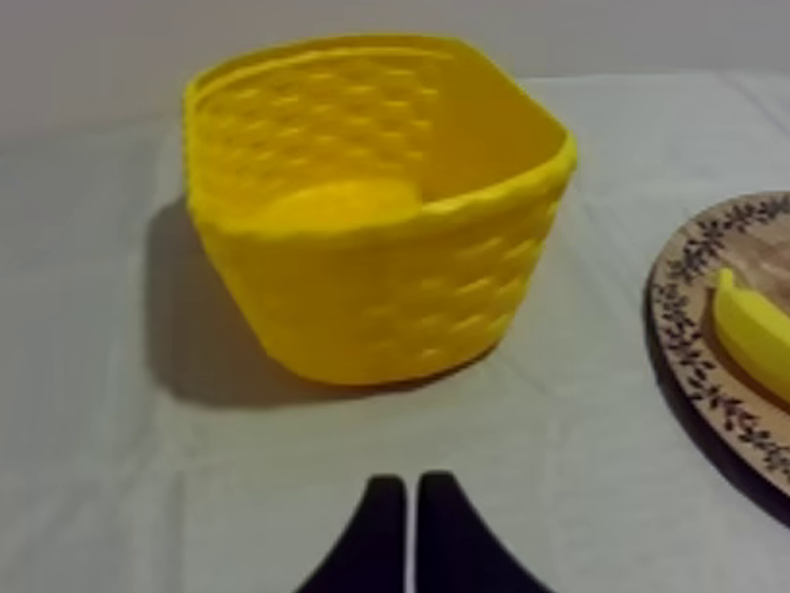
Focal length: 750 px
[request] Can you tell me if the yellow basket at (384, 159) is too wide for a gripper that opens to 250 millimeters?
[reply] nope
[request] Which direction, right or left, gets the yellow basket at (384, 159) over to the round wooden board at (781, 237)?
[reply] right
